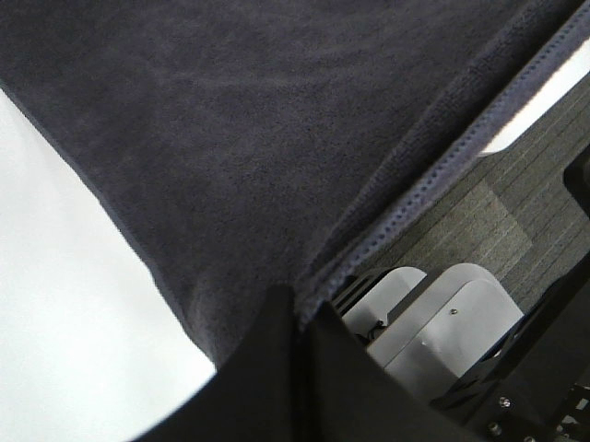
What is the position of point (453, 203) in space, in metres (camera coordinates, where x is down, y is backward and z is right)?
(0.009, -1.303, 0.456)

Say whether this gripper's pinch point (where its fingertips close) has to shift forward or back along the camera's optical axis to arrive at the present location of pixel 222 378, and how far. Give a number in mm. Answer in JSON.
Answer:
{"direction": "back", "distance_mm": 45}

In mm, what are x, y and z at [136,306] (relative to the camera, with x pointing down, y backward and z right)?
(87, -376, -129)

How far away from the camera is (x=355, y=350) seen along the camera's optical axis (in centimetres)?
8.6

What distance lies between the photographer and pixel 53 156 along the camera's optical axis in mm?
380

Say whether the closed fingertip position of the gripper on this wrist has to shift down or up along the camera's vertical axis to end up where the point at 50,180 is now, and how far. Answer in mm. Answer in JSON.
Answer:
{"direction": "up", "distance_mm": 48}

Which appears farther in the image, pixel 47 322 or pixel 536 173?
pixel 536 173

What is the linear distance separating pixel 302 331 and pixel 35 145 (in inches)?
14.20

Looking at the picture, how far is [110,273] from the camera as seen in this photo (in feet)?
1.232

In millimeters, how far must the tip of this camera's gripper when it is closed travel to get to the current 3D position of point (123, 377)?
300

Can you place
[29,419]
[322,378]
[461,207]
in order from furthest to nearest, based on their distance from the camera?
[461,207]
[29,419]
[322,378]

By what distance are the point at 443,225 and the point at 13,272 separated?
112.8cm

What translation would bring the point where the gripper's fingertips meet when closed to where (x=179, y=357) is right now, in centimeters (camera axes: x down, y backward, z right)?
(9.8, -25.7, -9.4)

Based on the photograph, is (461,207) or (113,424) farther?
(461,207)

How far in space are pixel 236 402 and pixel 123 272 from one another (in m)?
0.338

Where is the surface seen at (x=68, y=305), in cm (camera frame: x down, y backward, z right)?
(8.3, -36.4, -17.8)

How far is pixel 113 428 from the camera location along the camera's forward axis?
14.11 inches

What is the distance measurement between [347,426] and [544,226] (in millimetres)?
1499

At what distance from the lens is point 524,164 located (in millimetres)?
1380

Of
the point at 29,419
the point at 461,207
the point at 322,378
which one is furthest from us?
the point at 461,207

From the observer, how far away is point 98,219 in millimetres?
380

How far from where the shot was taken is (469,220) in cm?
130.8

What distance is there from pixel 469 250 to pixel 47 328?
1164 millimetres

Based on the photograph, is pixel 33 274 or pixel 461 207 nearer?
pixel 33 274

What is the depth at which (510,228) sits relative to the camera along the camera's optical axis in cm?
133.7

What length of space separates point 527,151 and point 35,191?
54.27 inches

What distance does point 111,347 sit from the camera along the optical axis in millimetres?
367
